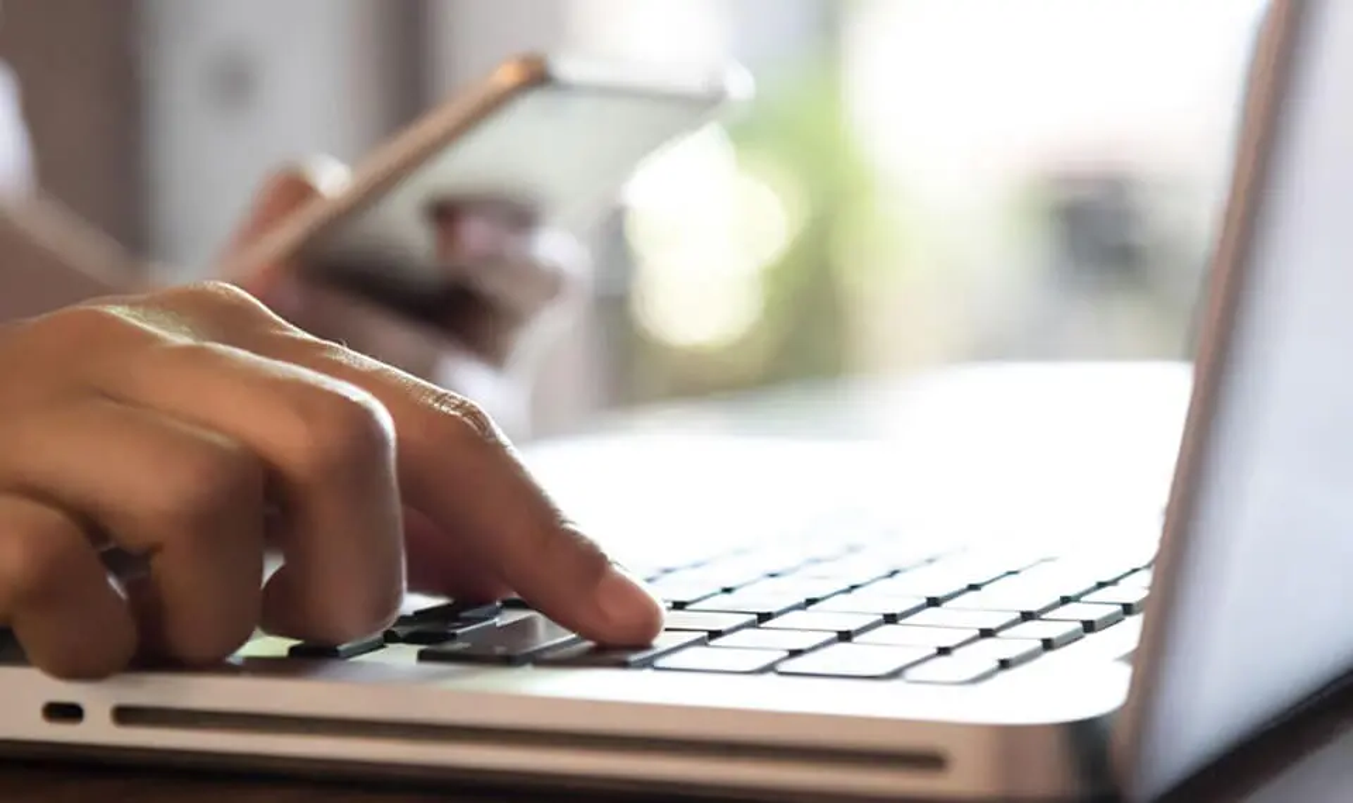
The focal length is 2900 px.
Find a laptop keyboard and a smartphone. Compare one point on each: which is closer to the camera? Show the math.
Laptop keyboard: pixel (811, 619), depth ~ 40.2 cm
Smartphone: pixel (498, 157), depth ~ 66.7 cm
Compare the depths: 40.2 < 66.7
Answer: laptop keyboard
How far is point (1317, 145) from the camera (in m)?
0.346
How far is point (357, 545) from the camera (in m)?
0.393
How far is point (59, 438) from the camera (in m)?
0.399
